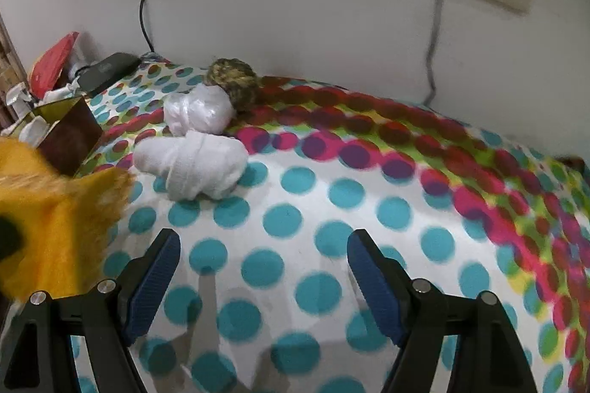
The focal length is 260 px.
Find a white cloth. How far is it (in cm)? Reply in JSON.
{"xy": [196, 163], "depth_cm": 15.9}
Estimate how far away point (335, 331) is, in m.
0.11
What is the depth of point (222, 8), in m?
0.26
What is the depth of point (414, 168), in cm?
16.6
